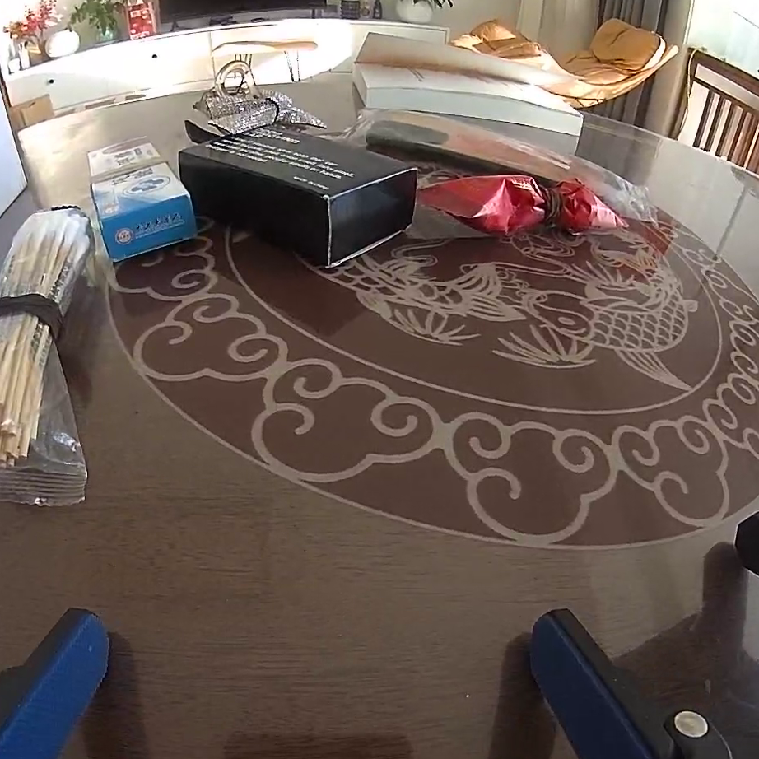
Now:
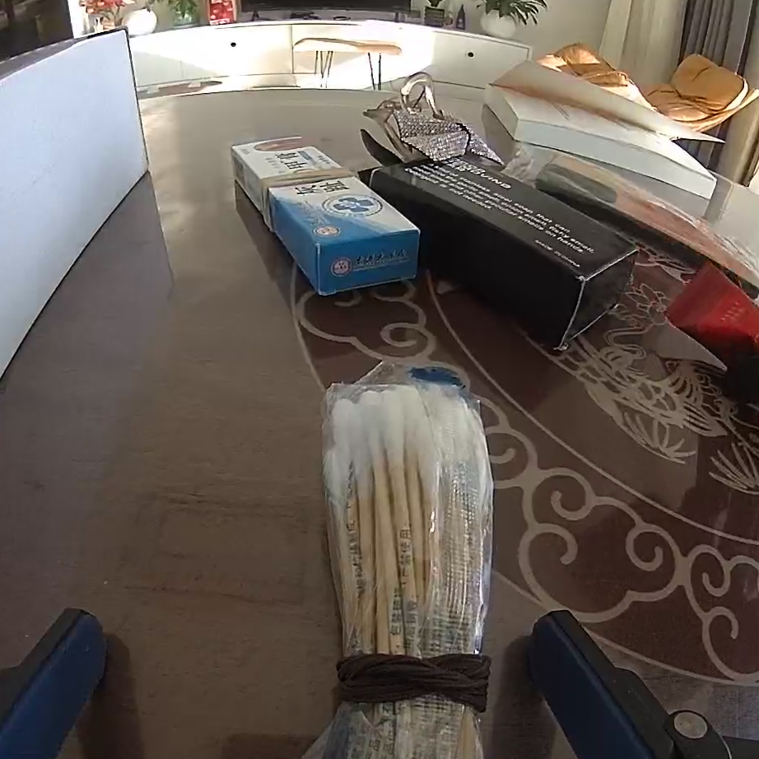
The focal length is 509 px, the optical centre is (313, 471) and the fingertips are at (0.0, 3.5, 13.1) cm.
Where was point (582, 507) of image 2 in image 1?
[326, 387]
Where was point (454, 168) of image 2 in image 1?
[253, 136]
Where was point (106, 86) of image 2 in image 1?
out of view
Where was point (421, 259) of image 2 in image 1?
[208, 218]
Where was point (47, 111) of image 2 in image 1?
out of view
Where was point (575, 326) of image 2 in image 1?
[344, 243]
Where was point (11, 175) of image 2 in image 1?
out of view
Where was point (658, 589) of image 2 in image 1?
[407, 452]
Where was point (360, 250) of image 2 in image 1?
[138, 220]
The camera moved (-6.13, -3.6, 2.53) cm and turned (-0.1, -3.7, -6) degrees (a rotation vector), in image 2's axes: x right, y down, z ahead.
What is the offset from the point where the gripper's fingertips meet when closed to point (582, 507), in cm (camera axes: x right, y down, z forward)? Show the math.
Same point in image 1: (326, 387)
Lens distortion: too large to triangulate
Depth by eye ≈ 13.3 cm
Right of the camera ≈ 7.8 cm
Down from the camera ≈ 1.0 cm
Offset = (right, down, depth) − fingertips = (7.8, 1.0, 13.3) − (0.0, 3.5, 13.1) = (7.8, -2.5, 0.2) cm
Between the fingers? no
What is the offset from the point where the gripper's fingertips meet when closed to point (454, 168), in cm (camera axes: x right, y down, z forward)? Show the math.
Same point in image 1: (253, 136)
Lens distortion: too large to triangulate
Depth by eye ≈ 19.1 cm
Right of the camera ≈ 6.3 cm
Down from the camera ≈ -13.5 cm
Offset = (right, down, depth) − fingertips = (6.3, -13.5, 19.1) − (0.0, 3.5, 13.1) = (6.3, -17.0, 6.0) cm
Between the fingers? no
